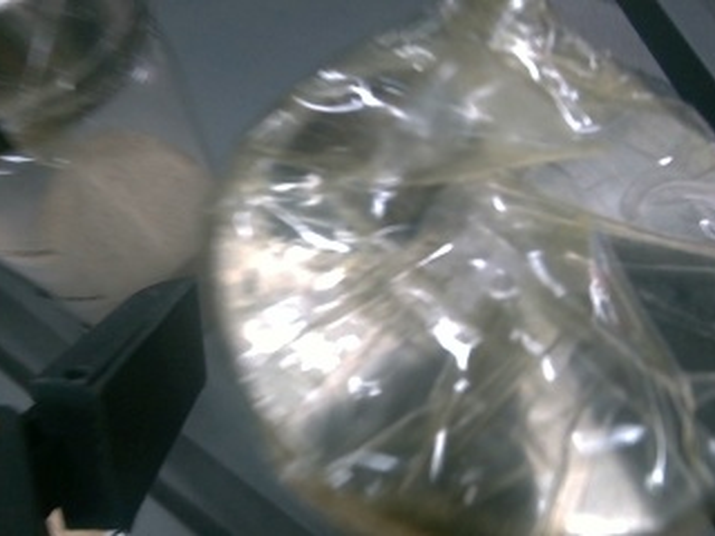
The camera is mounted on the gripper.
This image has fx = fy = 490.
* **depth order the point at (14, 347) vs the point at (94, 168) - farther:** The point at (14, 347).
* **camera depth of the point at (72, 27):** 3.2 inches.
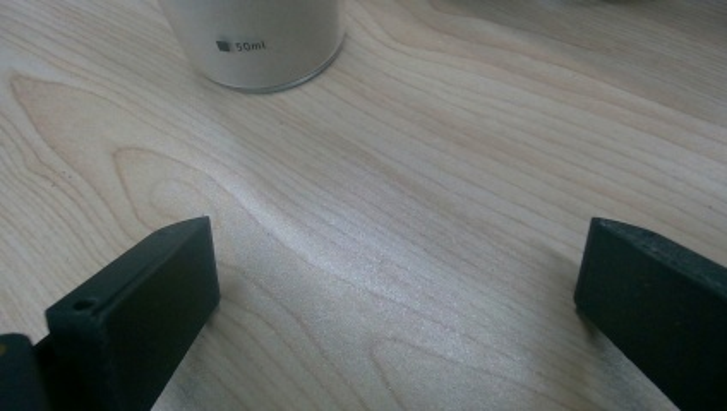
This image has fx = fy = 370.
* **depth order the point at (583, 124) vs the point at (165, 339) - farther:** The point at (583, 124).
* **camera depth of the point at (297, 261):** 4.1 inches.
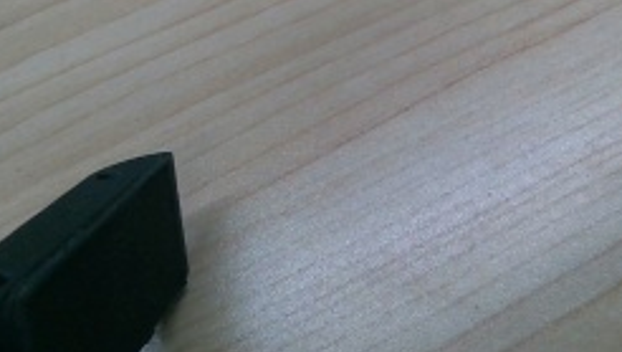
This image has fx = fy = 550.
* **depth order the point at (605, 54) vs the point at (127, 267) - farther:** The point at (605, 54).
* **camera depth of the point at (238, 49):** 6.2 inches.
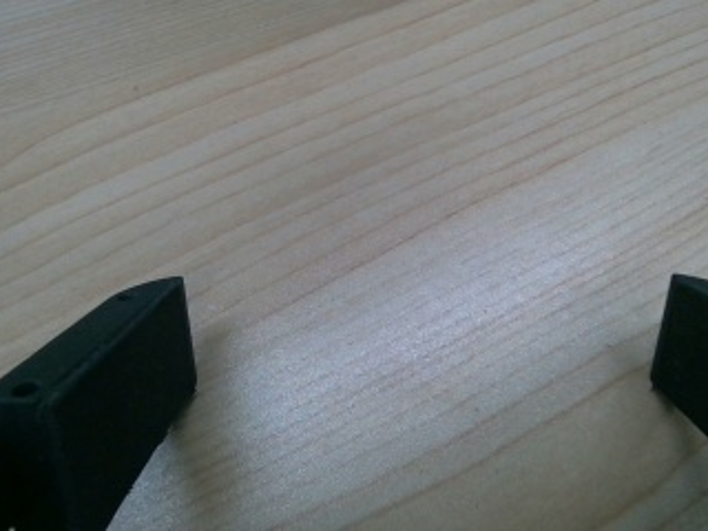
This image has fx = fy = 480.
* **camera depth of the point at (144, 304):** 3.2 inches.
